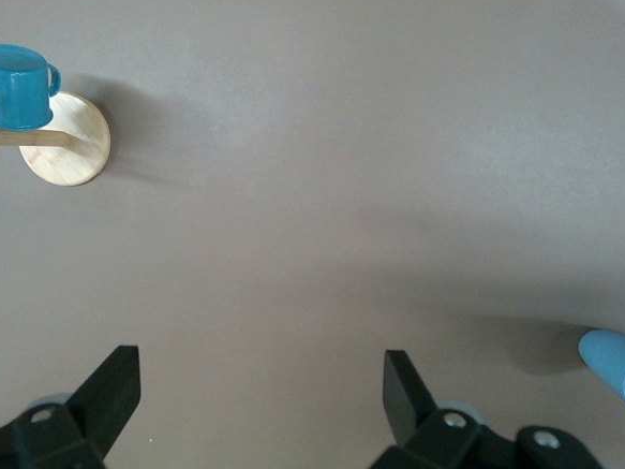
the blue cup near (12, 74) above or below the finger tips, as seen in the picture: above
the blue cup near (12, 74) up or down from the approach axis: up
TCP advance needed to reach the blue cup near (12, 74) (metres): 0.279
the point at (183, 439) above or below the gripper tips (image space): below
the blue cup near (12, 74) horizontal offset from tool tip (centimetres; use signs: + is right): -27.6
